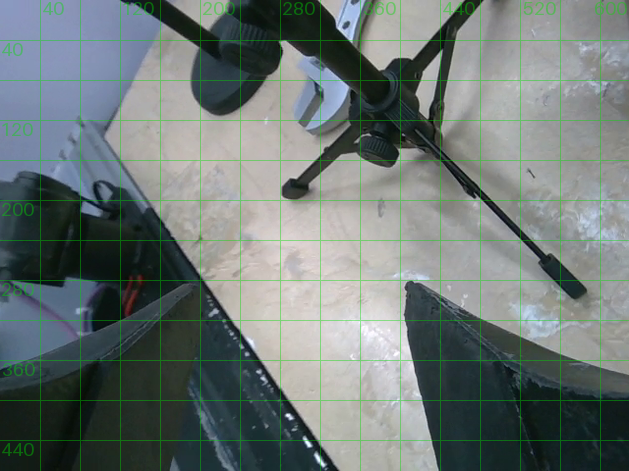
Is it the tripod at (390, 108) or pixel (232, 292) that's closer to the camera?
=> tripod at (390, 108)
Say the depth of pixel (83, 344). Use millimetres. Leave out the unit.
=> 89
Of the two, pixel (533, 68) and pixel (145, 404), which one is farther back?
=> pixel (533, 68)
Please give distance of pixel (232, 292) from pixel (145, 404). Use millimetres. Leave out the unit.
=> 254
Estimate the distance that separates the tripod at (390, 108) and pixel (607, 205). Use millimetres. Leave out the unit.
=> 111
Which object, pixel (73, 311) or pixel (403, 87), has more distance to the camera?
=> pixel (73, 311)
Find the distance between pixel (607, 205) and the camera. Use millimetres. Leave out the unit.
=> 201
